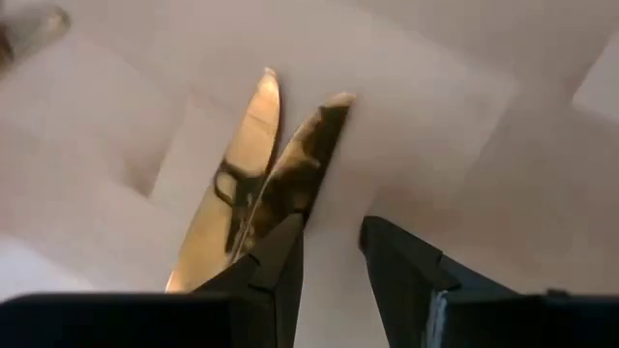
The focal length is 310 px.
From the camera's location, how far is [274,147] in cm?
11.1

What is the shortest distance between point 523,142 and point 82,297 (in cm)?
11.8

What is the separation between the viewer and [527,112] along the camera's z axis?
99 mm

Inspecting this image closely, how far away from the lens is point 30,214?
0.438 ft

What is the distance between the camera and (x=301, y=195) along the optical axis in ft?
0.367

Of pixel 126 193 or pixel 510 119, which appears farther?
pixel 126 193

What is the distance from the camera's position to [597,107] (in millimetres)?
96

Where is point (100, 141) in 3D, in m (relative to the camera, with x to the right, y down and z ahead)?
(-0.083, -0.013, 0.125)

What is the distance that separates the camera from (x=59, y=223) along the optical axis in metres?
0.132

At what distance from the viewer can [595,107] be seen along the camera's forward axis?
0.316 feet

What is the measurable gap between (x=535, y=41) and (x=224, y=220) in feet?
0.390

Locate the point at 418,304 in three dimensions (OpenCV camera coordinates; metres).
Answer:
(0.025, 0.030, 0.071)

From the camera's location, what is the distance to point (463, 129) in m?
0.103

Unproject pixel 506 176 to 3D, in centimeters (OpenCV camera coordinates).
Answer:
(6.5, 0.1, 10.2)

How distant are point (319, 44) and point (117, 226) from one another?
10.6cm

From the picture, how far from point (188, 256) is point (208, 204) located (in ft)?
0.073

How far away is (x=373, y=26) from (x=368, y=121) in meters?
0.031

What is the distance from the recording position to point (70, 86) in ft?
0.410

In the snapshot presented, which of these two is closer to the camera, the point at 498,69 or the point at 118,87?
the point at 498,69

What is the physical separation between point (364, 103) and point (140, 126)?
0.280ft
